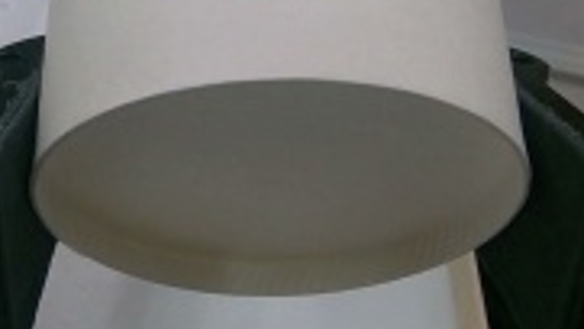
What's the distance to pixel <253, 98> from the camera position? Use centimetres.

6.0

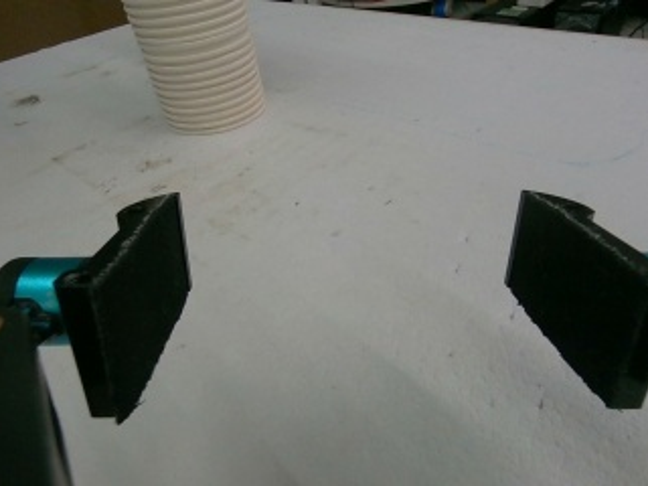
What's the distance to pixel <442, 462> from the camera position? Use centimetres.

11.8

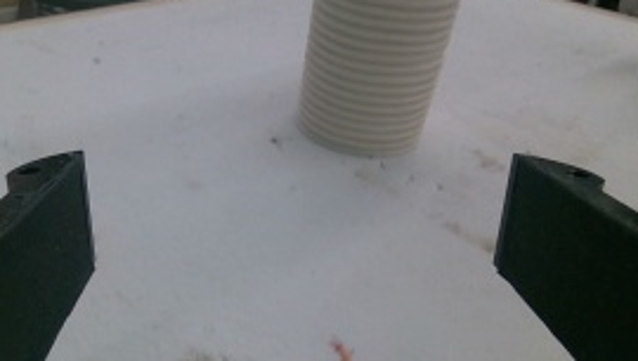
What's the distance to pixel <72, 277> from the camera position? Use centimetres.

8.6

